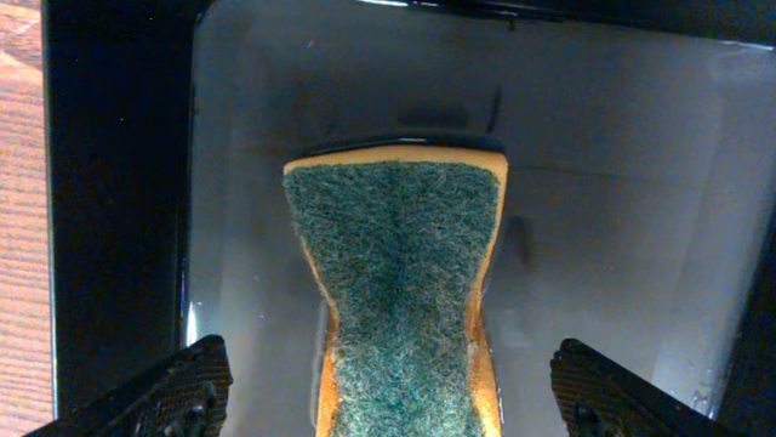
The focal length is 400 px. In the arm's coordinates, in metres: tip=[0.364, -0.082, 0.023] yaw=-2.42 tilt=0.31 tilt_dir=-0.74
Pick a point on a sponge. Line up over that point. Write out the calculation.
Sponge: pixel (394, 243)
Where the gripper would land: (388, 345)
Error right in the picture ≈ 0.002 m
Error up in the picture ≈ 0.026 m
Picture right, in the arm's axes = (cos(yaw), sin(yaw)) = (cos(-2.42), sin(-2.42)) = (-0.751, -0.661)
Picture up, in the arm's axes = (-sin(yaw), cos(yaw)) = (0.661, -0.751)
Move = error right × picture right + error up × picture up = 0.002 × (-0.751, -0.661) + 0.026 × (0.661, -0.751) = (0.016, -0.021) m
Target = tip + move = (0.364, -0.082) + (0.016, -0.021) = (0.380, -0.103) m
Distance to move = √(0.016² + (-0.021)²) = 0.026 m
Already lined up (within 0.02 m)? 0.026 ≥ 0.02, so no
